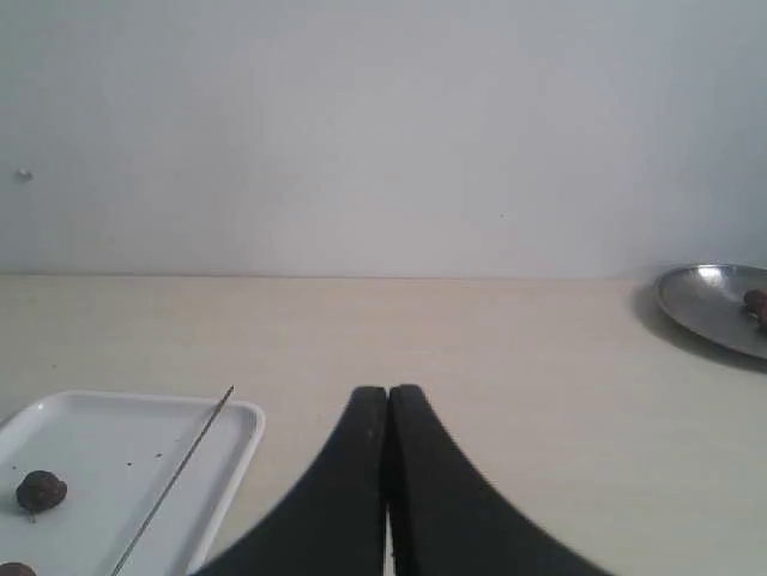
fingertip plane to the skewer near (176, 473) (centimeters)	23
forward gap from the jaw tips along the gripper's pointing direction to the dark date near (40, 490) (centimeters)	20
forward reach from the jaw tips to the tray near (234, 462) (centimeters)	24
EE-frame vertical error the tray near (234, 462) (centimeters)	down: 20
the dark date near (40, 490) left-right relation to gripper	left
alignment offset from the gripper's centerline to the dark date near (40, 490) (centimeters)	left: 21, down: 19
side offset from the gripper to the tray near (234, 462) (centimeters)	left: 10
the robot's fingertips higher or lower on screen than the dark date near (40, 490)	higher
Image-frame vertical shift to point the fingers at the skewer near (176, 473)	down
